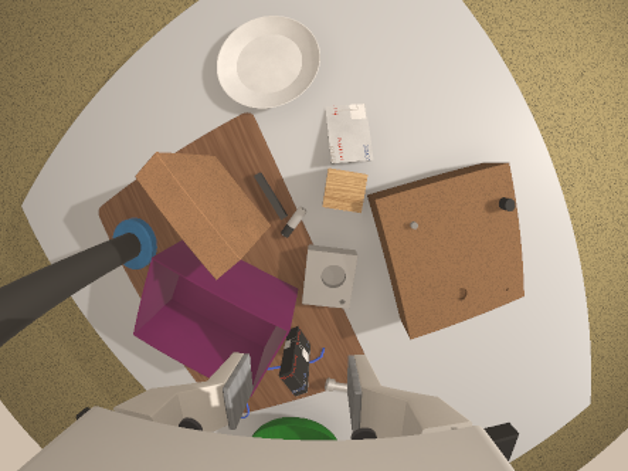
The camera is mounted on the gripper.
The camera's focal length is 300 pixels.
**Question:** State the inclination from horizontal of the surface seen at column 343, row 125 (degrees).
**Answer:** 14

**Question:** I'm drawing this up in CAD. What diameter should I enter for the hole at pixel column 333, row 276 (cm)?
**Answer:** 3.7

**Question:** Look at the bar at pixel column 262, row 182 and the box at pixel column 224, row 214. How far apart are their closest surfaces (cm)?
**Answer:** 2.1

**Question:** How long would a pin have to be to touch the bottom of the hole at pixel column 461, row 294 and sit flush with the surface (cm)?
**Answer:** 0.6

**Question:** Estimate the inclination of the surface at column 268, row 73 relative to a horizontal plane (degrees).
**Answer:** 0

